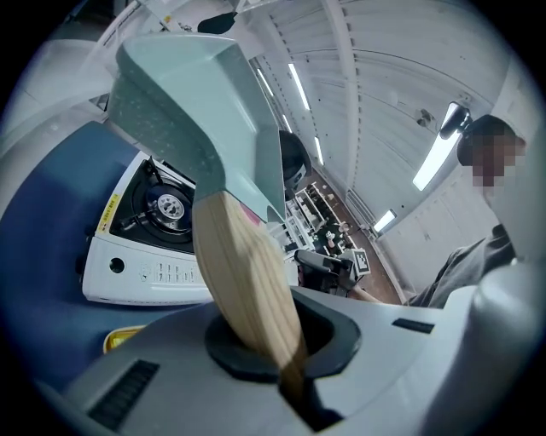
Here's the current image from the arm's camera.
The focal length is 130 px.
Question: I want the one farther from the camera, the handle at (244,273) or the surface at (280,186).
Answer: the surface at (280,186)

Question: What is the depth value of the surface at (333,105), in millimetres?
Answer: approx. 2198mm

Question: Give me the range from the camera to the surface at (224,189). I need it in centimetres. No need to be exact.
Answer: approx. 7cm

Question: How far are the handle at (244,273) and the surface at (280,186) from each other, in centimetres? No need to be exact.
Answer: approx. 12cm

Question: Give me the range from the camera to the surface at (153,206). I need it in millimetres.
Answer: approx. 207mm

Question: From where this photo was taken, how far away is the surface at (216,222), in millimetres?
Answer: approx. 62mm

